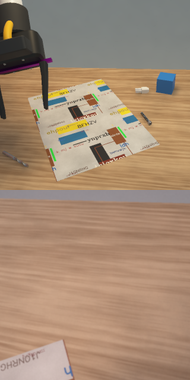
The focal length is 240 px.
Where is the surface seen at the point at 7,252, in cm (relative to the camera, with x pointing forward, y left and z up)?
(29.8, 11.1, 4.2)

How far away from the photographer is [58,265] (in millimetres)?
274

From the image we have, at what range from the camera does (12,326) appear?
23.1cm

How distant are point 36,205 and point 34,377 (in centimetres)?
25.2

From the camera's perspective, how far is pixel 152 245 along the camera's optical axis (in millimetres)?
277

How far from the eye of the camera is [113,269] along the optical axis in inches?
10.30

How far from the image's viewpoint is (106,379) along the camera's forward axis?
19.2cm

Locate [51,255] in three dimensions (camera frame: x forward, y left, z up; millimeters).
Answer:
(285, 53, 35)

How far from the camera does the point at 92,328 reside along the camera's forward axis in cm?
22.1

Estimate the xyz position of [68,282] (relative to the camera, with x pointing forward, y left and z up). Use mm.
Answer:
(257, 29, 2)

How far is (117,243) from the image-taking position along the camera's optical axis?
285mm

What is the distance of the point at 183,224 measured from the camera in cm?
29.2

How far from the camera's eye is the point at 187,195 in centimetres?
132.4
